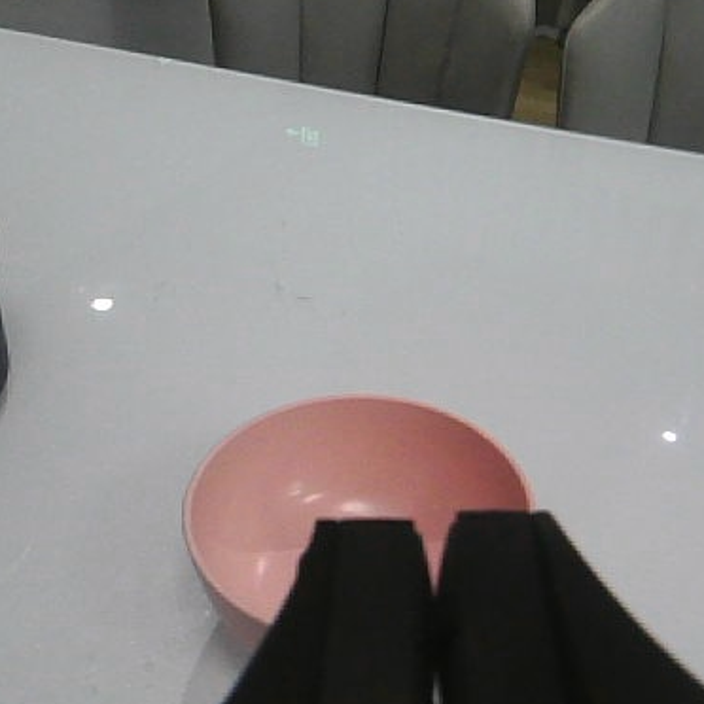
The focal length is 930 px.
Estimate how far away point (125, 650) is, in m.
0.365
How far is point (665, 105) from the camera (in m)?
1.239
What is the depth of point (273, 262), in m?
0.640
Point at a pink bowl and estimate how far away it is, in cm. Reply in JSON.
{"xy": [356, 457], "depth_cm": 41.6}
